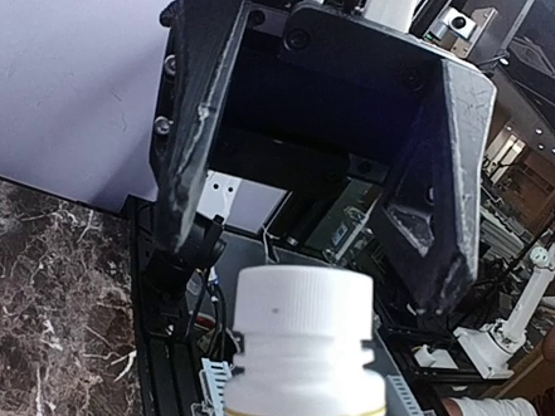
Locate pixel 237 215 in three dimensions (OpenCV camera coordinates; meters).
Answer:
(-0.080, 0.015, 0.855)

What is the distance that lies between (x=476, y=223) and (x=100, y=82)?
25.53 inches

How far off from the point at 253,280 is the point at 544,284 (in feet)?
3.369

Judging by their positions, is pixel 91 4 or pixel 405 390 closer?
pixel 91 4

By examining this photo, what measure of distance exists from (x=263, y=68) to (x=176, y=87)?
0.057 m

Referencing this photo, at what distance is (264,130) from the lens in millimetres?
156

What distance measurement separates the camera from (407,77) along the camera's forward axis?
5.29 inches

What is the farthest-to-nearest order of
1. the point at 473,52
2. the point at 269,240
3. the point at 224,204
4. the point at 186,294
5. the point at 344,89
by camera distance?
1. the point at 269,240
2. the point at 473,52
3. the point at 186,294
4. the point at 224,204
5. the point at 344,89

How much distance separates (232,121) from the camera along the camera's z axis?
0.156 metres

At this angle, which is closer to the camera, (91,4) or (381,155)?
(381,155)

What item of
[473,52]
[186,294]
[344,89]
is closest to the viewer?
[344,89]

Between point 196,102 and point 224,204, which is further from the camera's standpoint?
point 224,204

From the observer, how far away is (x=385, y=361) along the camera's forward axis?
76.0 cm

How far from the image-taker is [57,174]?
677mm

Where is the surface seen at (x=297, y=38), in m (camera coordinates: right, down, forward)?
(0.006, -0.054, 0.131)

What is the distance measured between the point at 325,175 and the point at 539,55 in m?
5.374

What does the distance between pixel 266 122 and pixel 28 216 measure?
53.6 cm

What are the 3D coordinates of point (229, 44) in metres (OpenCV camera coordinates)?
(-0.012, -0.042, 0.105)

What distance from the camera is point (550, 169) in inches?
165.58

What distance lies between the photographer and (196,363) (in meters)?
0.522

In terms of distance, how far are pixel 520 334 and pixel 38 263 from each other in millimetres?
1006

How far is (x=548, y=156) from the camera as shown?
4229 mm

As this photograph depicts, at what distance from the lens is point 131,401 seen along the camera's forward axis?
1.381 feet
